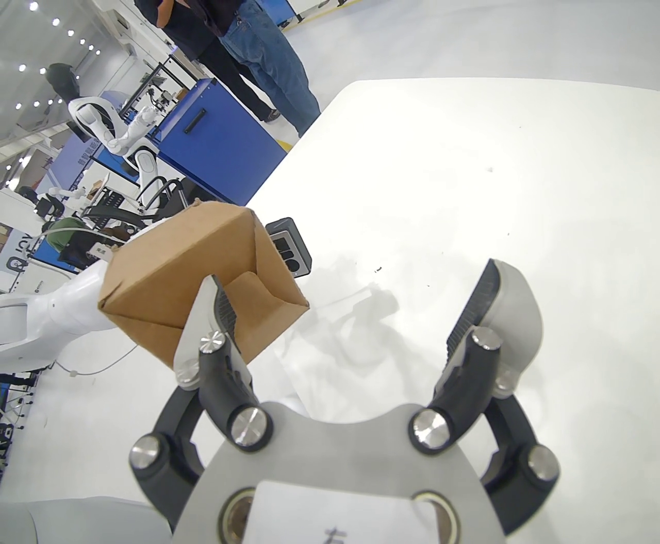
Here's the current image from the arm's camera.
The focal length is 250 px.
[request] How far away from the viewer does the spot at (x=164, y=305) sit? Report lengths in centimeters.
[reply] 13.4
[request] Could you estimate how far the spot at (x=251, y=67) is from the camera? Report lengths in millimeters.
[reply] 1411
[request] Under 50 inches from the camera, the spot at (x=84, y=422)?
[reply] no
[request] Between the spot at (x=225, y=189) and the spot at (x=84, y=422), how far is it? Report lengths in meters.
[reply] 2.751
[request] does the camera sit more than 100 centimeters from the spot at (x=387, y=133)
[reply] no
